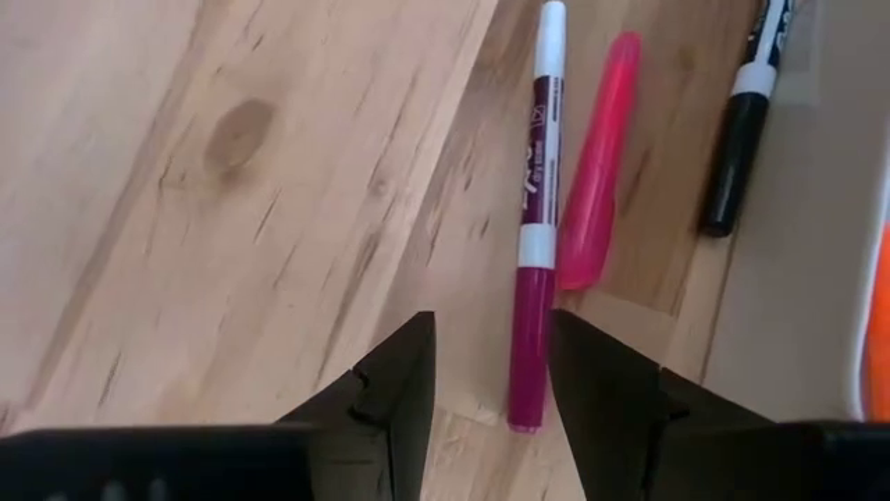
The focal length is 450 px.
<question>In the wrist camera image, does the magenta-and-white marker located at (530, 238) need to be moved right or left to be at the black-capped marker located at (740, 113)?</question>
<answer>Right</answer>
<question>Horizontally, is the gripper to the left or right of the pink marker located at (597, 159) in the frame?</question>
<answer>Left</answer>
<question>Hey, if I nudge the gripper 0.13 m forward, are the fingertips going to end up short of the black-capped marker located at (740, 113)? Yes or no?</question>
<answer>No</answer>
